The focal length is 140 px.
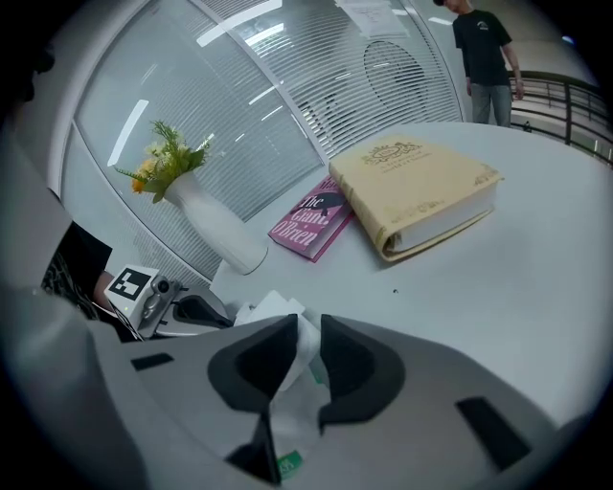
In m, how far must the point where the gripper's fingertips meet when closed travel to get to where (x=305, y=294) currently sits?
0.08

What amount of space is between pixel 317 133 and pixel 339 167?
508 millimetres

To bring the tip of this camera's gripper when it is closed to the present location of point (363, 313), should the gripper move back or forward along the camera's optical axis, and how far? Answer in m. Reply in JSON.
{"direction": "forward", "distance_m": 0.020}

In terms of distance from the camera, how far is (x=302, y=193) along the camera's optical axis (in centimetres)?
50.2

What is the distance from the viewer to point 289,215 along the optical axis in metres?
0.32

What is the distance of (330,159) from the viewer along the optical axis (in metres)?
0.63

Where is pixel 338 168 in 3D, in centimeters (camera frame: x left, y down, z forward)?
(-4.9, -12.8, 22.4)

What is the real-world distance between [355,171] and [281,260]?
0.657 feet

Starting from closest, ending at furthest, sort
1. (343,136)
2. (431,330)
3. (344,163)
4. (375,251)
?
(431,330)
(375,251)
(344,163)
(343,136)

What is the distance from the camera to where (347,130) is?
1.863 ft

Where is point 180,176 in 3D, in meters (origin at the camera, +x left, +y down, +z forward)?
(0.227, -0.121, 0.192)

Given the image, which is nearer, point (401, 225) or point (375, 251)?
point (401, 225)

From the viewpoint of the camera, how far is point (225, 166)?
1.927ft

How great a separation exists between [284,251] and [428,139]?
0.48 m

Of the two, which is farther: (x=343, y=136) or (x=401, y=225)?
(x=343, y=136)

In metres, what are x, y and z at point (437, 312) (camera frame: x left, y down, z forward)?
(-0.103, 0.054, 0.088)

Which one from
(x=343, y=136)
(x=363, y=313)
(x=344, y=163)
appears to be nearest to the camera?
(x=363, y=313)

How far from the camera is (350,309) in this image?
137 mm

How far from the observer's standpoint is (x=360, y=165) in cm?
19.3

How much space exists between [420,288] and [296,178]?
0.69 m

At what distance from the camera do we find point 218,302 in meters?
0.18

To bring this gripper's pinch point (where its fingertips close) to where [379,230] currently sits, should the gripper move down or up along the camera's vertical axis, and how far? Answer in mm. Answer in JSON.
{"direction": "up", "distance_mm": 66}

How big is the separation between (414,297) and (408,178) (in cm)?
11.9

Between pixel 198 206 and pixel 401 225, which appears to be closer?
pixel 401 225

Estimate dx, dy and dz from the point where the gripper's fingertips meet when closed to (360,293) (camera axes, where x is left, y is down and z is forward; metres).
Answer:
(-0.061, -0.003, 0.037)

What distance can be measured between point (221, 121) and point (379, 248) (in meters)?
0.80

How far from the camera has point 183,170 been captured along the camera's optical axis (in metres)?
0.19
